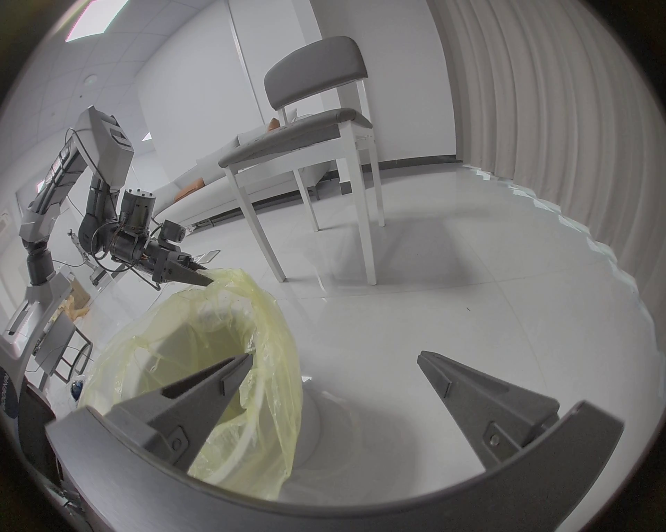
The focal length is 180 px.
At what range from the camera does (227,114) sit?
151.4cm

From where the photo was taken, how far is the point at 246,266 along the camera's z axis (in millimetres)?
811

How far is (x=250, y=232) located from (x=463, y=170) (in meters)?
1.902

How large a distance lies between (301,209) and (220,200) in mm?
822

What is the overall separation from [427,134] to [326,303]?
2.011m

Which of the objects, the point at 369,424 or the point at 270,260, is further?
the point at 270,260

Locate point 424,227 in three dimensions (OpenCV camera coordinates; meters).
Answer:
(0.388, -0.166, 0.691)

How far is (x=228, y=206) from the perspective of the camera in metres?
1.455

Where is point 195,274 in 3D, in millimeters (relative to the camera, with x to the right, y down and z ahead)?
(-191, 10, 213)

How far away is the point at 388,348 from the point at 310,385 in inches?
7.24

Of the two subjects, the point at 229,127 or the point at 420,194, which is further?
the point at 229,127

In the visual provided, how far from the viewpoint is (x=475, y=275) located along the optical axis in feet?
1.414

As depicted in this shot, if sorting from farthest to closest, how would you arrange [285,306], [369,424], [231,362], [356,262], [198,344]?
[356,262]
[285,306]
[369,424]
[198,344]
[231,362]

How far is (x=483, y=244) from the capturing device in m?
0.514

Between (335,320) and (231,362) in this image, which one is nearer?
(231,362)

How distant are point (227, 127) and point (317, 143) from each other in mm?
2262

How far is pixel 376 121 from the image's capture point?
4.807 ft

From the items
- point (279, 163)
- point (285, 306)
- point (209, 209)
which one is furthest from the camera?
point (209, 209)

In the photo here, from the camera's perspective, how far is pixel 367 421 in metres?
0.254

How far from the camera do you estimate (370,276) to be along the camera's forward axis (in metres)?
0.502

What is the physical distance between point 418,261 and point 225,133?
2.494 metres

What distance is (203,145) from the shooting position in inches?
68.46

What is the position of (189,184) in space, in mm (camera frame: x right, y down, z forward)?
(-1875, -1085, 1852)
